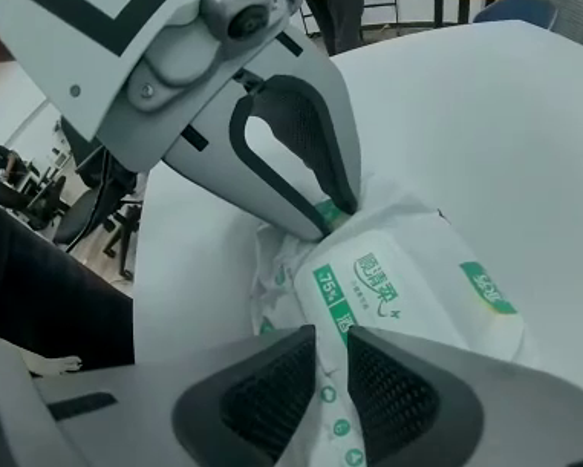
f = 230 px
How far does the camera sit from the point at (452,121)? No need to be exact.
Roughly 8 inches.
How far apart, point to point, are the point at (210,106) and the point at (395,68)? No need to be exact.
Roughly 14 inches.
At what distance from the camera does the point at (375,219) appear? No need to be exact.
Roughly 6 inches.
